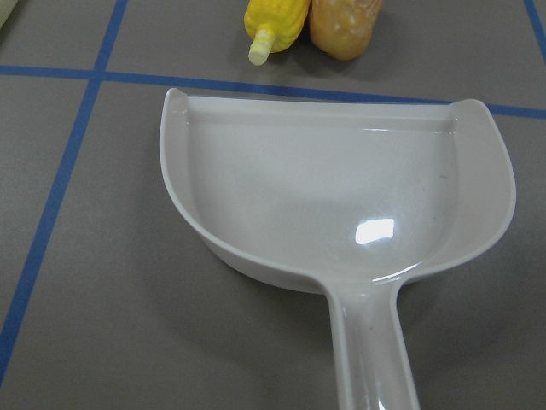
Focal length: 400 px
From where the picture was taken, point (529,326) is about 254 millimetres away.
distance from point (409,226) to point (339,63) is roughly 160 millimetres
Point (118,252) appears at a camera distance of 263 millimetres.
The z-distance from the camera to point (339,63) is 348 millimetres.
